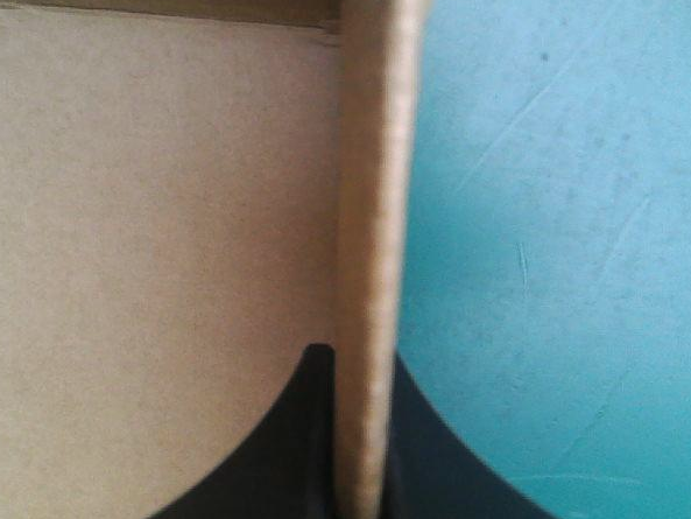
The depth of pixel (612, 54) minus the depth of pixel (420, 427) comes out to 5.7 cm.
Along the camera's viewing axis, pixel (225, 365) is 17.2 cm out.
Seen from the camera, of pixel (514, 145) and pixel (330, 384) the further one is pixel (514, 145).
The depth at pixel (235, 420) is 17.8 cm.
Seen from the camera, pixel (622, 443) lies at a depth of 17.6 cm.
